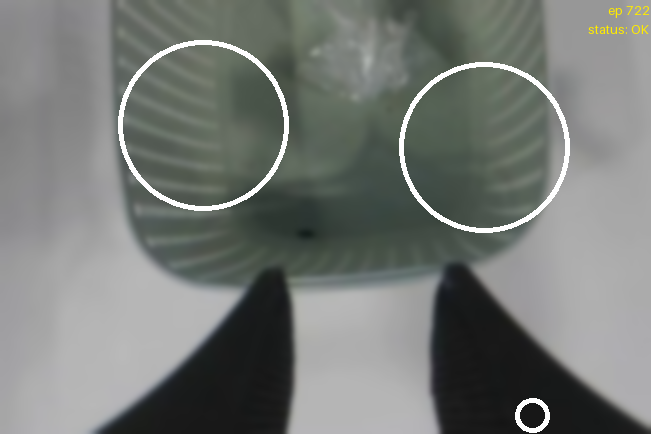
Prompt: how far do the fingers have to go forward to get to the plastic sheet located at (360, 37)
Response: 17.7 cm

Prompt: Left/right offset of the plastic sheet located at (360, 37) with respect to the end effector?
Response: right 0.4 cm

